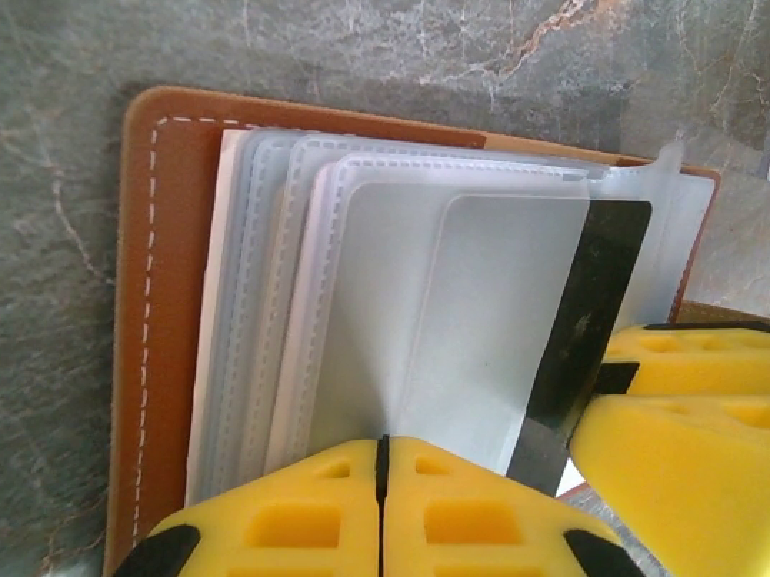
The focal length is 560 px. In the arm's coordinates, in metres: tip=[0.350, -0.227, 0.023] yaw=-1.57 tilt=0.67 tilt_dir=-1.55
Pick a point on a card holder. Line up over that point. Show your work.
Card holder: at (166, 344)
Spot straight below the gripper: (333, 423)
Offset right in the picture ≈ -0.027 m
Offset up in the picture ≈ 0.031 m
Picture right, in the arm's axes = (cos(yaw), sin(yaw)) = (cos(-1.57), sin(-1.57)) = (0.001, -1.000)
Picture up, in the arm's axes = (-sin(yaw), cos(yaw)) = (1.000, 0.001)
Move = offset right · picture right + offset up · picture up = -0.027 · (0.001, -1.000) + 0.031 · (1.000, 0.001) = (0.031, 0.027) m
Goal = tip + move = (0.350, -0.227) + (0.031, 0.027) = (0.381, -0.200) m
Length of the move = √(0.031² + 0.027²) = 0.041 m
Lined up already (within 0.02 m)? 0.041 ≥ 0.02, so no
